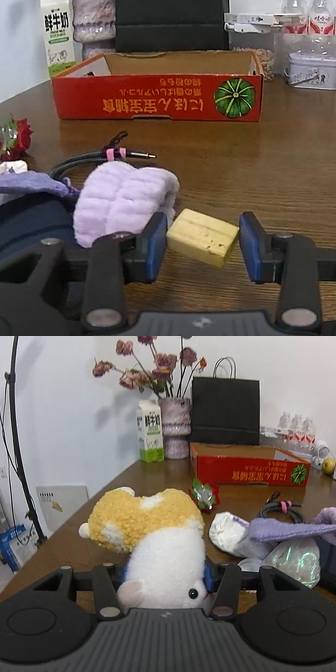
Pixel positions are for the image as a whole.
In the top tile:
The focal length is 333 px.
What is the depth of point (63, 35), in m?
0.727
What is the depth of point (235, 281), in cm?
21.4
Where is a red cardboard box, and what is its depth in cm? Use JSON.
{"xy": [157, 98], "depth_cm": 48.4}
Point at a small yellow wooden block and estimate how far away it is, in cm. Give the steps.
Location: (202, 238)
Endpoints: (194, 259), (209, 215)
Span in the image = √((209 - 194)² + (259 - 215)²) = 46 px
Real span ≈ 2.1 cm
Distance from the camera = focal length × real span / span in the image = 333 × 2.1 / 46 = 15.2 cm
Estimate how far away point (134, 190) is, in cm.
21.8
